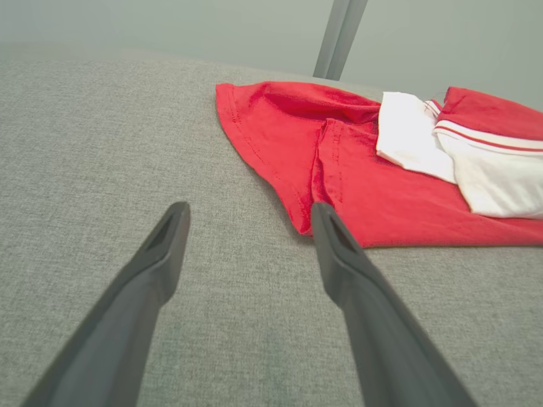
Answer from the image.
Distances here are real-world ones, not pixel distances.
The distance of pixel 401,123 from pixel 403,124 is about 0.2 centimetres.
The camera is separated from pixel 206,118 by 26.2 centimetres.
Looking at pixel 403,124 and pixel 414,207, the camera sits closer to pixel 414,207.
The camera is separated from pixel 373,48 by 69.4 centimetres.
